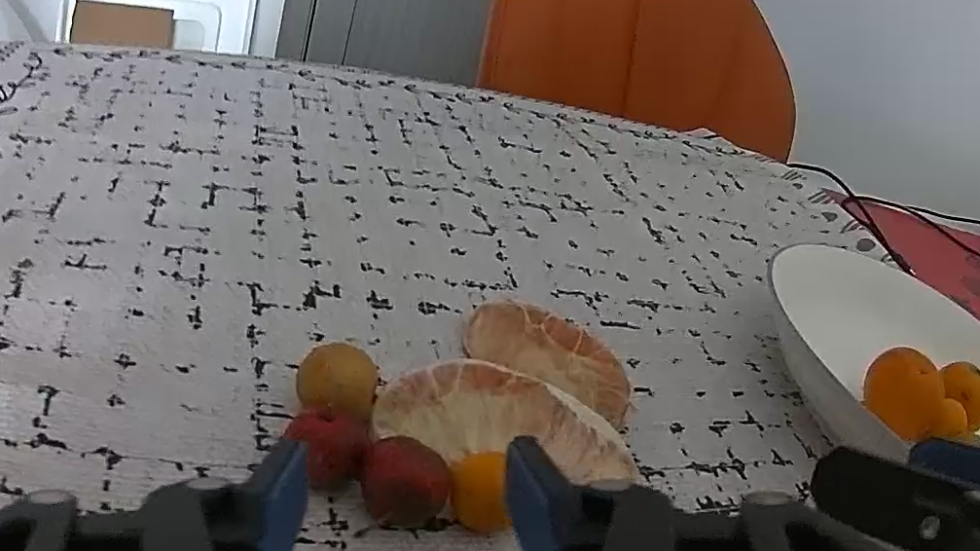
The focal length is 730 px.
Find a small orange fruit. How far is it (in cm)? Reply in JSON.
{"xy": [483, 491], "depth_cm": 19.6}
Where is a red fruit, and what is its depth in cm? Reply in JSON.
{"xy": [407, 481], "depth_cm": 18.8}
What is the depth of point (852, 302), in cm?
35.1
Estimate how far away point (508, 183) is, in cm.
40.6
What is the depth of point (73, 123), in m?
0.36
